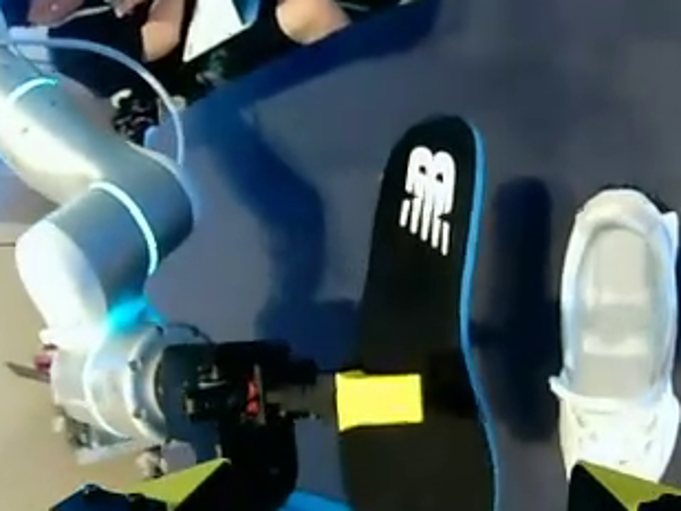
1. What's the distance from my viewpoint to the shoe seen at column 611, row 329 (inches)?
11.4in
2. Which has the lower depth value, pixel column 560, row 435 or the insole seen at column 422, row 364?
the insole seen at column 422, row 364
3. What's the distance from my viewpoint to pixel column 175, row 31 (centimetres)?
110.5cm
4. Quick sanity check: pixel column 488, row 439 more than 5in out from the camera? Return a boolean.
true
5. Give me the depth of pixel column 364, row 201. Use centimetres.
55.3cm
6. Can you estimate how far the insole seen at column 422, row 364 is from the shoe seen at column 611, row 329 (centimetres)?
17.3cm
